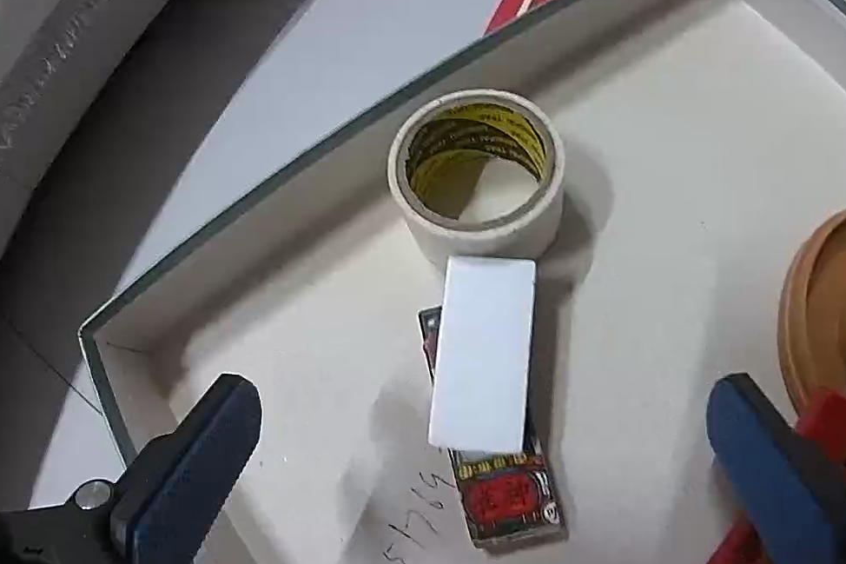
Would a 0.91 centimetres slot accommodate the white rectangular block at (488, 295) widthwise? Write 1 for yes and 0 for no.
0
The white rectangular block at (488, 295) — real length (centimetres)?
4.9
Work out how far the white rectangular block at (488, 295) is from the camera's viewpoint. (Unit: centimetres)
13.5
